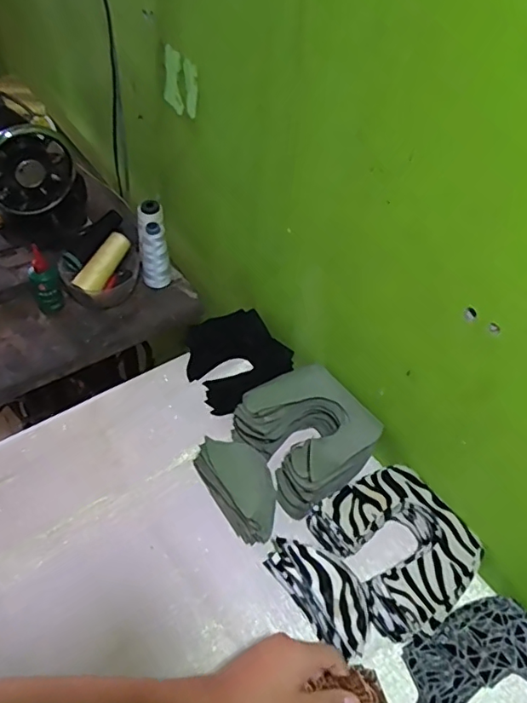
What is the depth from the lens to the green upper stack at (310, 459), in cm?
68.7
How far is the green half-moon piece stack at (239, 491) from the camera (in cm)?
63.1
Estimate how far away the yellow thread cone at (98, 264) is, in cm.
84.7
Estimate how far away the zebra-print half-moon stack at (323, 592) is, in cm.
56.8
